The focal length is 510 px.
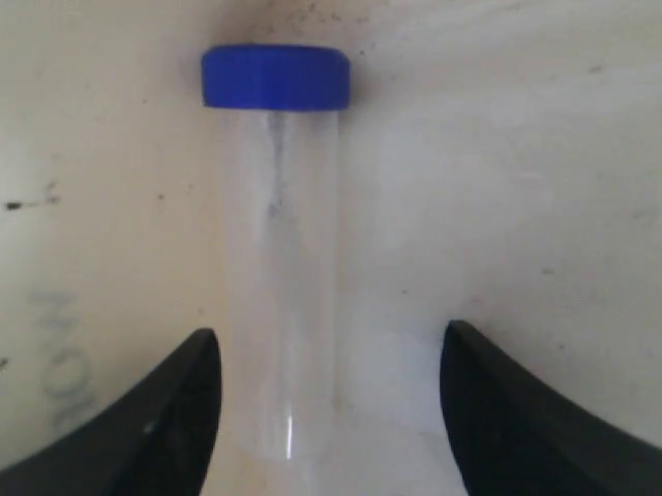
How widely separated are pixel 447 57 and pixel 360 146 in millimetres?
28

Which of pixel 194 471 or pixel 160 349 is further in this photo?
pixel 160 349

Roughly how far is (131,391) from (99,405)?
0.117 ft

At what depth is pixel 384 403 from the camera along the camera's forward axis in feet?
0.44

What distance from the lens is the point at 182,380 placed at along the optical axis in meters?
0.09

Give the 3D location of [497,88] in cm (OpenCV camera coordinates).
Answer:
(3.5, -2.9, 10.9)

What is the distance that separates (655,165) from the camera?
9.9cm

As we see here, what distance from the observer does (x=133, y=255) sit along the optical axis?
119 mm

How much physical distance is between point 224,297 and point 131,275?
3.0 centimetres

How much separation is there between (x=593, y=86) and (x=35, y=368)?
0.12 metres

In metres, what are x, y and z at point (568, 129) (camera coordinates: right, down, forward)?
(0.048, -0.020, 0.104)

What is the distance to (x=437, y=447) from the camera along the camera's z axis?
13.1 cm

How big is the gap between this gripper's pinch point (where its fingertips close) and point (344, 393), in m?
0.02

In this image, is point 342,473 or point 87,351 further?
point 342,473

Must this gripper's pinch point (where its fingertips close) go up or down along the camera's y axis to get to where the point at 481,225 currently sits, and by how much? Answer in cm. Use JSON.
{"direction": "up", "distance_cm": 3.2}

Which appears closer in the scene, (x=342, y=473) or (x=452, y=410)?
(x=452, y=410)

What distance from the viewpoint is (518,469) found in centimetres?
7.6

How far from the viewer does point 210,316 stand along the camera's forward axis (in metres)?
0.14

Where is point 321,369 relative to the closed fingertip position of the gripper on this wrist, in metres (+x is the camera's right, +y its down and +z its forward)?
(-0.002, 0.007, 0.018)

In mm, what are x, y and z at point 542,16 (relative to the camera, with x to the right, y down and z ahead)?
(42, -42, 103)

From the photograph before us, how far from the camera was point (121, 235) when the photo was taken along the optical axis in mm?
115

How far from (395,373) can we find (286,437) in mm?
38

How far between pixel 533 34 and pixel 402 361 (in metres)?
0.08

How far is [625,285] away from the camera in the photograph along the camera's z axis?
0.345 ft

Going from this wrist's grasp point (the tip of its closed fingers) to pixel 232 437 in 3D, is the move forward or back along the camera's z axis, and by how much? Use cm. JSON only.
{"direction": "forward", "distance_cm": 3.0}
